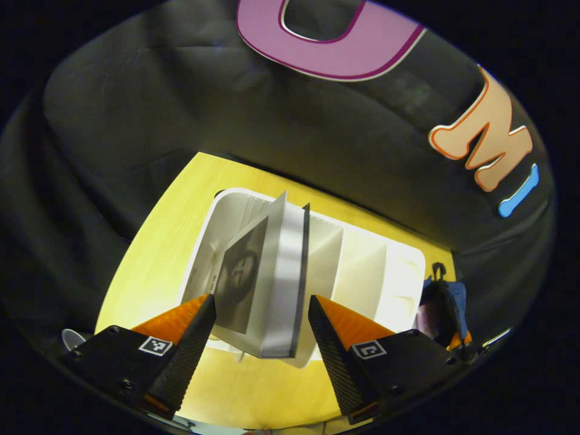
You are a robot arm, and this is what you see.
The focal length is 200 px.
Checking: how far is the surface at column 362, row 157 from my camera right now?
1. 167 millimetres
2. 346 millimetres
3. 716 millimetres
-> 2
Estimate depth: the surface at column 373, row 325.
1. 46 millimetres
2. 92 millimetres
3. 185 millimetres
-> 2
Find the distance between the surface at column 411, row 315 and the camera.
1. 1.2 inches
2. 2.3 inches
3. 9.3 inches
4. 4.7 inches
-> 3
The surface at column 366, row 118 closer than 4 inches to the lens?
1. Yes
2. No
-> 2
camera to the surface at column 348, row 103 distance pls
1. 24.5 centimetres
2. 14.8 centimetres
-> 1
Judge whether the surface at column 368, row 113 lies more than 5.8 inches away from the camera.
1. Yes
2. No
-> 1
